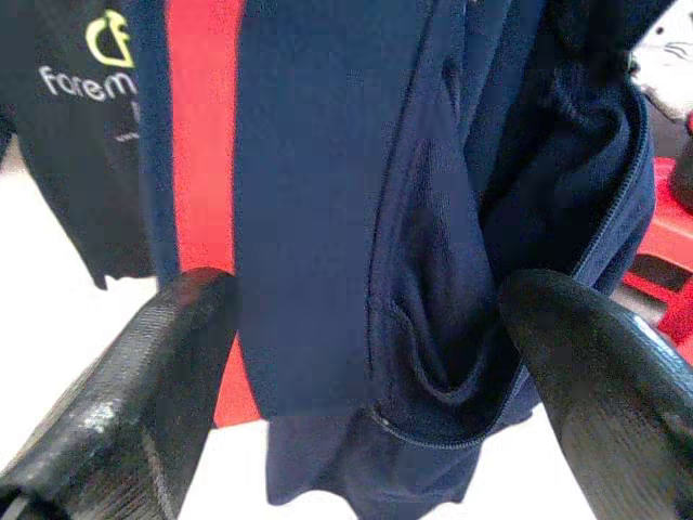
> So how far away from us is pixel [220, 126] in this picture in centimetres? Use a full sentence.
From the lens, pixel [220, 126] is about 9.5 cm away.
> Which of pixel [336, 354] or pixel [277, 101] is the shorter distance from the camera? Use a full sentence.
In the comparison between pixel [336, 354] and pixel [277, 101], the closer to the camera is pixel [277, 101].
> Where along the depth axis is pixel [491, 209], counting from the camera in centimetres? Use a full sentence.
Seen from the camera, pixel [491, 209] lies at a depth of 11.5 cm.
